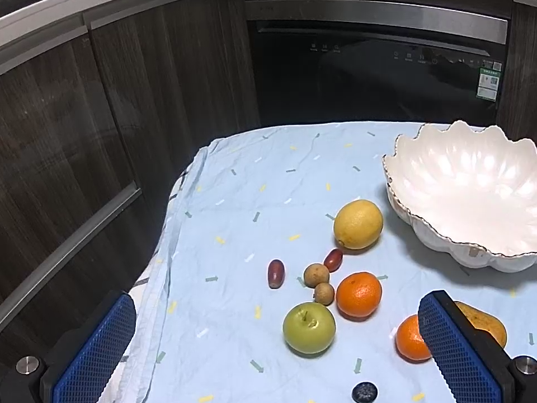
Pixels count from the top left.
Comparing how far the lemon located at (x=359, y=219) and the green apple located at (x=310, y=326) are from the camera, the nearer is the green apple.
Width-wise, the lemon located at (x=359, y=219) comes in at 2.3 inches.
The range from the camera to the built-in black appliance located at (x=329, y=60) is 28.5 inches.
